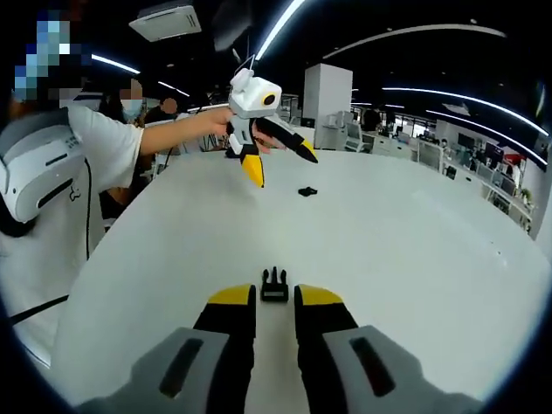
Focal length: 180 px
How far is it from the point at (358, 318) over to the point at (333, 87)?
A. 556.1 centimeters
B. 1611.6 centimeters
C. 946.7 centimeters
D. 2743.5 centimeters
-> A.
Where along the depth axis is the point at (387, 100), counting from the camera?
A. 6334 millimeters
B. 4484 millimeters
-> B.
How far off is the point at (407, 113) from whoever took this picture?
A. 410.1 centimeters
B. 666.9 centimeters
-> A.
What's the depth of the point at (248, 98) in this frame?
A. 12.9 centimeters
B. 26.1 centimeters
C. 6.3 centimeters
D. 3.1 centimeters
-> B.
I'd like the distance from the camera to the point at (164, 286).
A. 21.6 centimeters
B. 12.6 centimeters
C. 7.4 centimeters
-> B.
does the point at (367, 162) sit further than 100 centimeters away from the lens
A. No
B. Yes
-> A.
